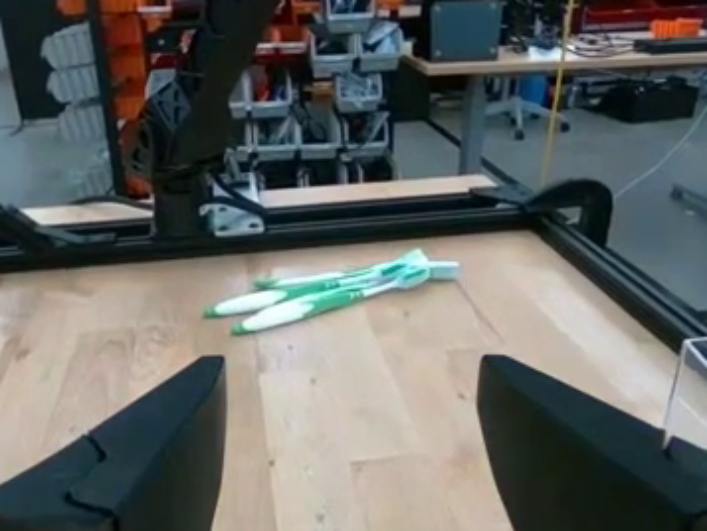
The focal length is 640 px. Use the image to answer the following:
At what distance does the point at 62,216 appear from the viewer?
716 mm

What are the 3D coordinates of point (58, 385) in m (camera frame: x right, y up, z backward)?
(-0.214, -0.087, -0.440)

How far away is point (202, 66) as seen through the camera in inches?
20.18

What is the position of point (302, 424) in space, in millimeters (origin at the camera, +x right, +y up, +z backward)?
(-34, -103, -408)

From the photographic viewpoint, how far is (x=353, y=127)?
2356 millimetres

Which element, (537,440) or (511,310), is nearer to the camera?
(537,440)

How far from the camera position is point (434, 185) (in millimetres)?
816

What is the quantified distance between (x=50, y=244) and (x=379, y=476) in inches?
16.34

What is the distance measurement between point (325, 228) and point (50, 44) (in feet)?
7.462

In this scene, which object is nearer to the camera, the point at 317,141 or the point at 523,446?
the point at 523,446

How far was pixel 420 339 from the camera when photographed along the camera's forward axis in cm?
50.0

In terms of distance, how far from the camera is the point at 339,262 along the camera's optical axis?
2.034 ft

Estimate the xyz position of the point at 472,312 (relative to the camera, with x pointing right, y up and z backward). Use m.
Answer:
(0.097, -0.038, -0.537)

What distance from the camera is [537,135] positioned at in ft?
13.728

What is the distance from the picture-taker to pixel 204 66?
511mm

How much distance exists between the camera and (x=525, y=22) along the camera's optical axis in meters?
2.490

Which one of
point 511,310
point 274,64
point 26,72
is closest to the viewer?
point 511,310

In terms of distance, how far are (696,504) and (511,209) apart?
25.63 inches

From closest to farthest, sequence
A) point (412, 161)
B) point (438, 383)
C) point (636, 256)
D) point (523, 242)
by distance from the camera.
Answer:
1. point (438, 383)
2. point (523, 242)
3. point (636, 256)
4. point (412, 161)

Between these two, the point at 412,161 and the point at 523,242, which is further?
the point at 412,161

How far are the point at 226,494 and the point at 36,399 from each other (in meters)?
0.171

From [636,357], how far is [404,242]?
0.254 metres

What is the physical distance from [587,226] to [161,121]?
45.3cm
